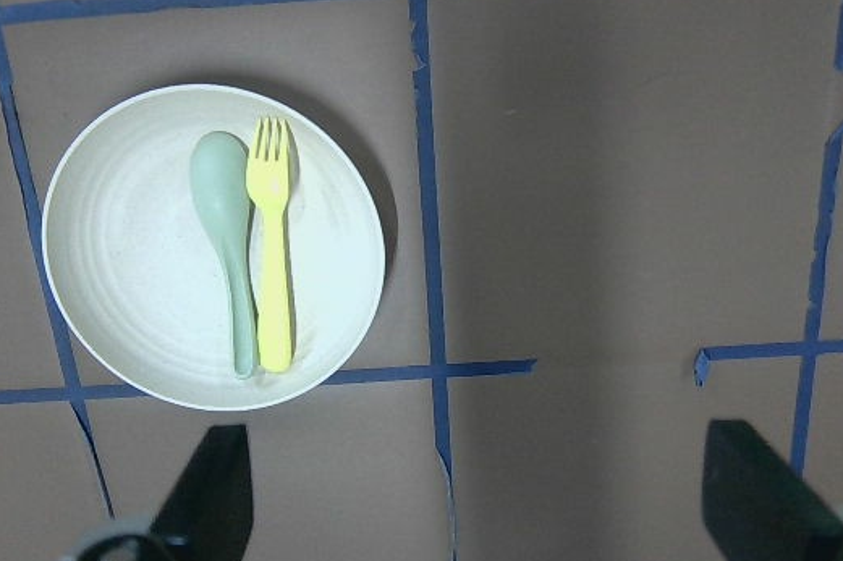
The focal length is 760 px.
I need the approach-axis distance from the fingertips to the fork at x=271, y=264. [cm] roughly 29.1 centimeters
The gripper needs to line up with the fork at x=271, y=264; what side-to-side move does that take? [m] left by 0.108 meters
